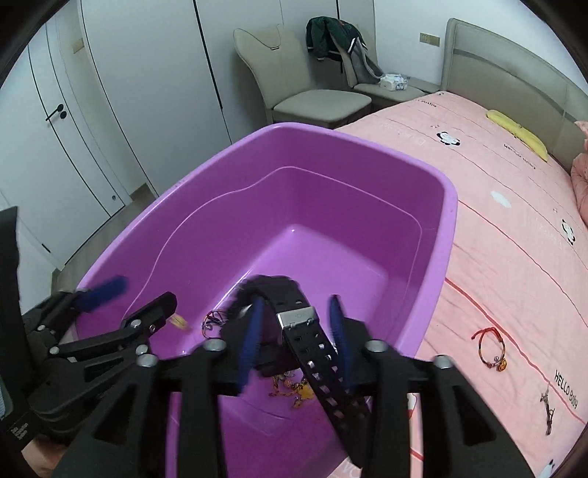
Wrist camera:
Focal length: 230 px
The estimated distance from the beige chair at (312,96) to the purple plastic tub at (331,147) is 95.5 cm.
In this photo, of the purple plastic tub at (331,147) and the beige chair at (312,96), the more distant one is the beige chair.
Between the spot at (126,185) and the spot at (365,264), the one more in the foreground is the spot at (365,264).
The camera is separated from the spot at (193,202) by 23.2 cm.
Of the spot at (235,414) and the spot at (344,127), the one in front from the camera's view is the spot at (235,414).
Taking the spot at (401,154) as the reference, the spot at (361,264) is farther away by 13.4 cm.
